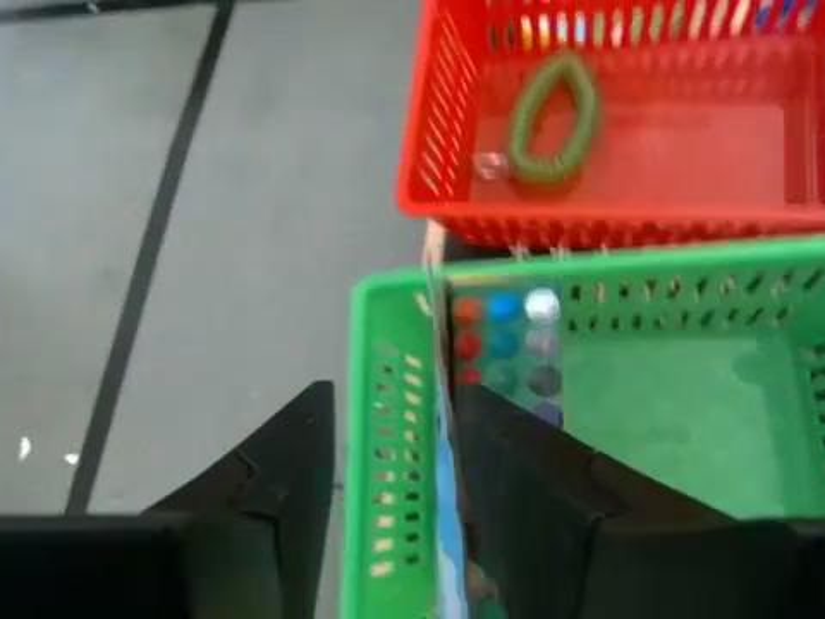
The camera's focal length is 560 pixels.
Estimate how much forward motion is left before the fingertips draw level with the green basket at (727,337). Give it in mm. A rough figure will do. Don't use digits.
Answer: Eighty-two millimetres.
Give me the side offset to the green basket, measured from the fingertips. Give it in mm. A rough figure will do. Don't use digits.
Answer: Right by one hundred twenty-two millimetres.
